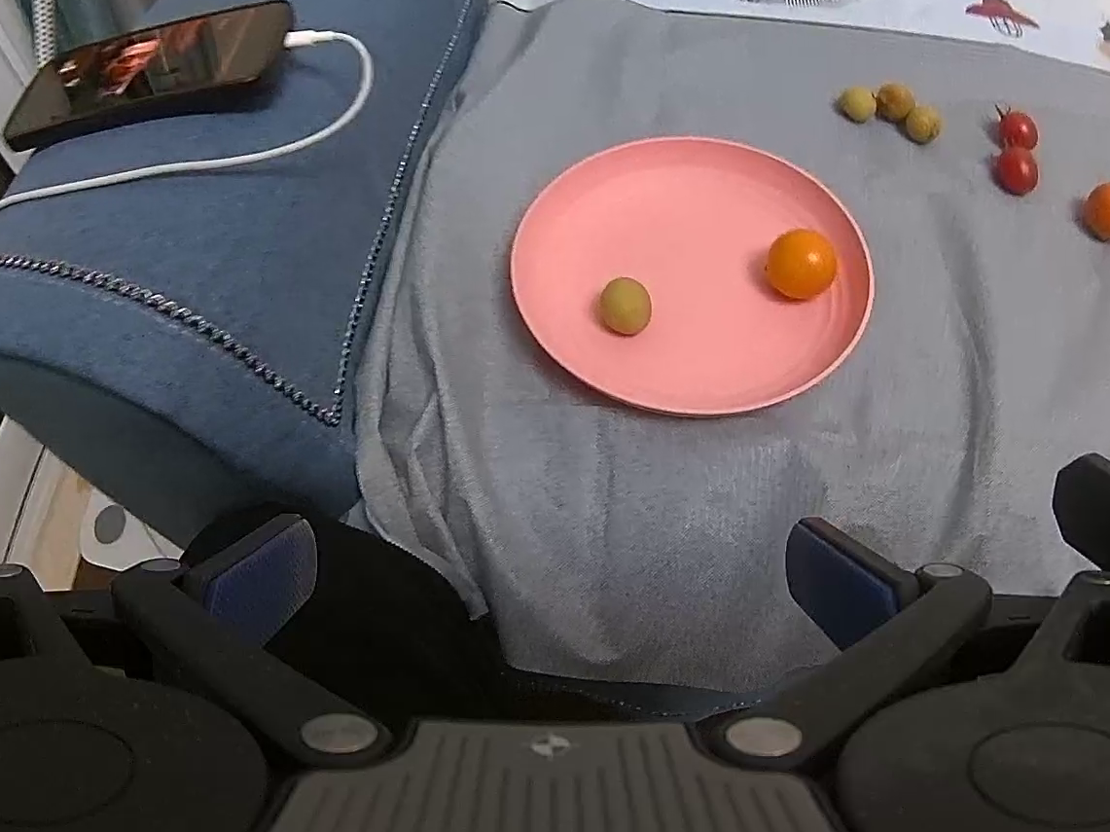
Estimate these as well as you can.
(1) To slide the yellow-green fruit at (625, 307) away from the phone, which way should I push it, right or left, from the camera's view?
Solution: Right.
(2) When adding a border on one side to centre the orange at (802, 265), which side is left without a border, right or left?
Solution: Left.
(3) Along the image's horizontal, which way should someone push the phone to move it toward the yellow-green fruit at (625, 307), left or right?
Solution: Right.
